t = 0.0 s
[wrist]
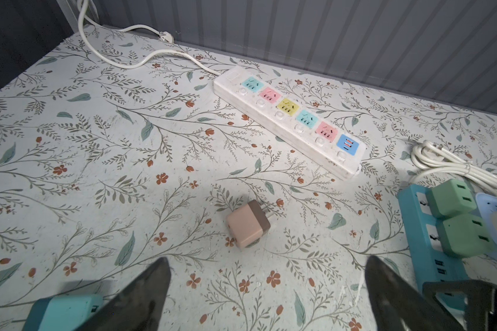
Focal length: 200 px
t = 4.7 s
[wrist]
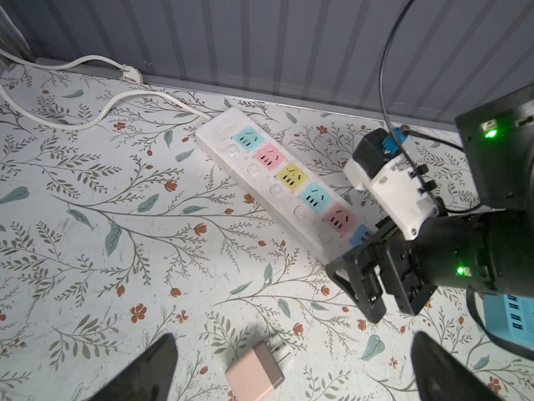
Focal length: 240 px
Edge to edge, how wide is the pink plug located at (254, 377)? I'd estimate 41 mm.
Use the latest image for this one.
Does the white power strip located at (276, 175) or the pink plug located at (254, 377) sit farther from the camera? I'd go with the white power strip.
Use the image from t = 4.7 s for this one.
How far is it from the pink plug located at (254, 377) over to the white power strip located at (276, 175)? Roughly 215 mm.
